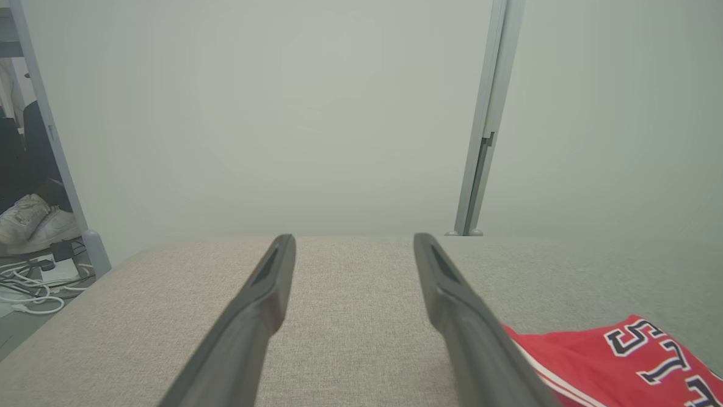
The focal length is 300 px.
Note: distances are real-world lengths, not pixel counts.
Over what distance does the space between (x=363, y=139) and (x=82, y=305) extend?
1.948 ft

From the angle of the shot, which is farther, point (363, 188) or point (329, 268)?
point (363, 188)

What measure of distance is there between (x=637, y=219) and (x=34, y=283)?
1.92 meters

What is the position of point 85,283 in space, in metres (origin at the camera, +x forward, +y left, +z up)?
(0.975, 0.954, -0.274)

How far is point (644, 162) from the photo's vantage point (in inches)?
30.95

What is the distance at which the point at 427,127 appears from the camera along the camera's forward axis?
2.410 ft

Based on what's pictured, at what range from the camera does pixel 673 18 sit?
2.182ft

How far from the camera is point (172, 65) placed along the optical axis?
651 millimetres

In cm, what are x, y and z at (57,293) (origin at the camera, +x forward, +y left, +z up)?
(92.0, 101.0, -29.5)

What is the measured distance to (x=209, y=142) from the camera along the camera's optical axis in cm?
71.2

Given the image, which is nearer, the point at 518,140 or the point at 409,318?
the point at 409,318

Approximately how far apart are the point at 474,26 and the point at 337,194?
1.624ft

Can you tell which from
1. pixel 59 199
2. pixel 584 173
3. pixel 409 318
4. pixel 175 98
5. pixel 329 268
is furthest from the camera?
pixel 59 199

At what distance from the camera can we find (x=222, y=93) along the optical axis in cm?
67.9

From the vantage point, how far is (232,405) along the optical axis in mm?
53

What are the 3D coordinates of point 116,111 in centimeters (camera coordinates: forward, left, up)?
(67.2, 56.1, 21.2)

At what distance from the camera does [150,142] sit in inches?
27.62

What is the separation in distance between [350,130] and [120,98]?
52.5 cm

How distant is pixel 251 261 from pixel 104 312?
0.17 metres

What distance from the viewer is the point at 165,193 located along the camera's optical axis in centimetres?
74.6

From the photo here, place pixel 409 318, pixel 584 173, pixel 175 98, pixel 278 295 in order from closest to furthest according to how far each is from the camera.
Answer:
pixel 278 295 < pixel 409 318 < pixel 175 98 < pixel 584 173

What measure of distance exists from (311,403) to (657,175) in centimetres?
107.4

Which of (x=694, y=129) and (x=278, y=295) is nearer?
(x=278, y=295)
